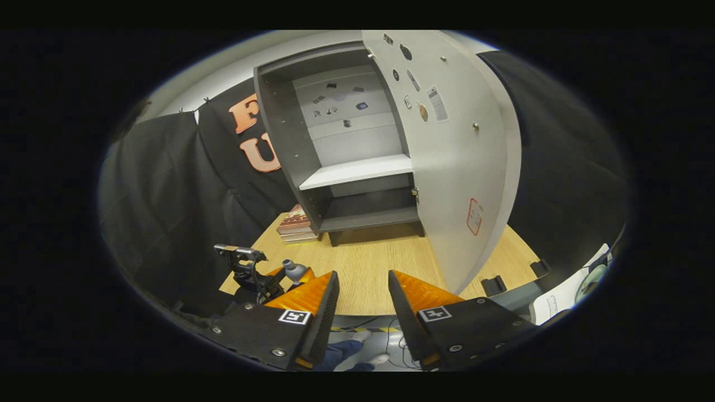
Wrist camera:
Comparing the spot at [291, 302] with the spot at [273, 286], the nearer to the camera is the spot at [291, 302].
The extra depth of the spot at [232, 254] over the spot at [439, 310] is 16.0cm.
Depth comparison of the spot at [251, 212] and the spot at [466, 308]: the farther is the spot at [251, 212].
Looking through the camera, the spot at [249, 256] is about 22.0cm away.
